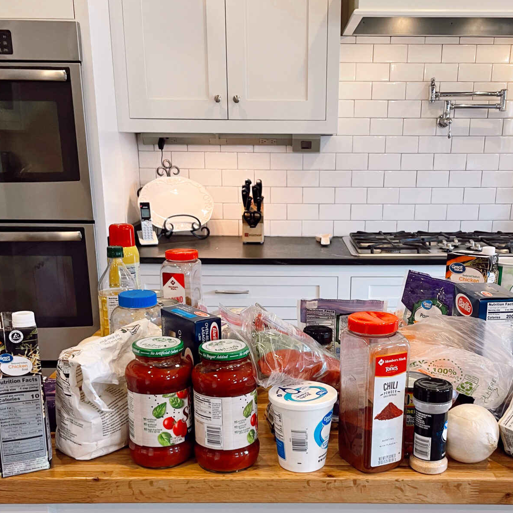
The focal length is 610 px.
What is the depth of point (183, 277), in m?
1.283
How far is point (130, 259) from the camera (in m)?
1.312
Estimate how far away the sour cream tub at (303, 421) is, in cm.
89.2
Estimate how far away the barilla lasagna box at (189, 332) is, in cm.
97.2
